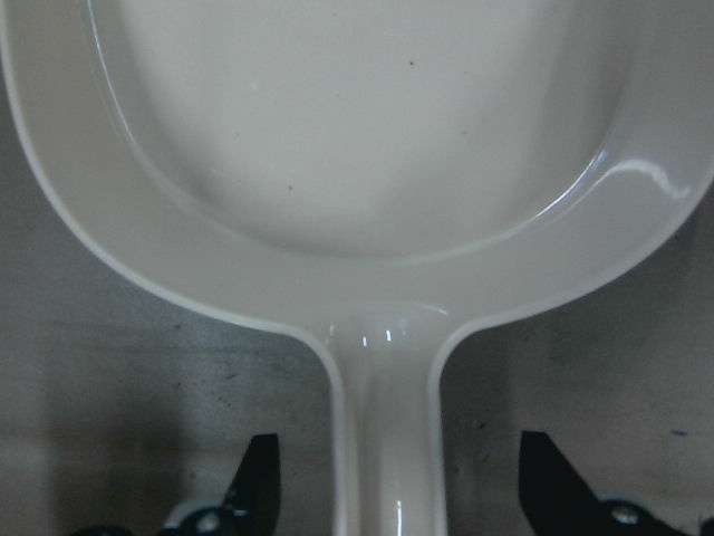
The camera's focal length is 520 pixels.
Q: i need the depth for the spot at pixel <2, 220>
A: 20.5 cm
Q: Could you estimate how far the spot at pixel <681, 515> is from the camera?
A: 21.8 cm
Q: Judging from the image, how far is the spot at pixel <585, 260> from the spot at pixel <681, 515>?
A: 14.3 cm
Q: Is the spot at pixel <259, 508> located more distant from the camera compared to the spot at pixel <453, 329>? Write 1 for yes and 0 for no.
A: 0
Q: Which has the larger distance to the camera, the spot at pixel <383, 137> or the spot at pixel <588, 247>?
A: the spot at pixel <383, 137>
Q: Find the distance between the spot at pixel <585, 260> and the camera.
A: 15.3 cm
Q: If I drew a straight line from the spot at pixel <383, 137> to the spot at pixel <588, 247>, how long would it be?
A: 8.4 cm
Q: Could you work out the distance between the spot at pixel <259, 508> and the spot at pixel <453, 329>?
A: 6.6 cm
